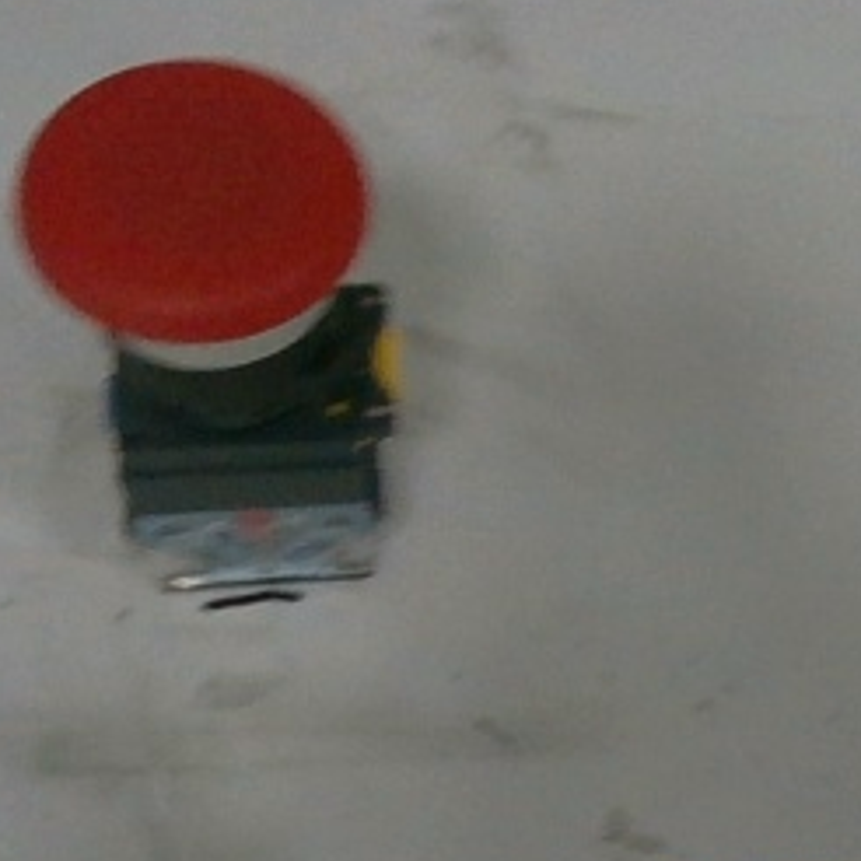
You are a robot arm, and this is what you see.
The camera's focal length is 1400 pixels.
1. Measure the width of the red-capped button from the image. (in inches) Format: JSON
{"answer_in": 1.5}
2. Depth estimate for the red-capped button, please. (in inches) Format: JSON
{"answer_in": 6.1}
